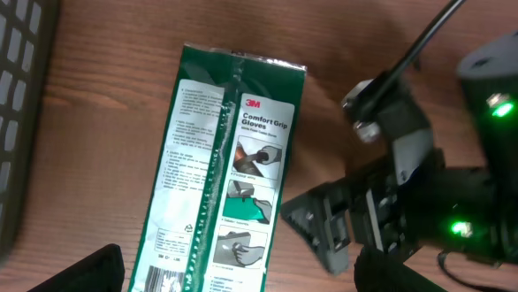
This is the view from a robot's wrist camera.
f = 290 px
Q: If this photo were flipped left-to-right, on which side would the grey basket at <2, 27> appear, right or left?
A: right
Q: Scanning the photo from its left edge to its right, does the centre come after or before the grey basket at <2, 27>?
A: after
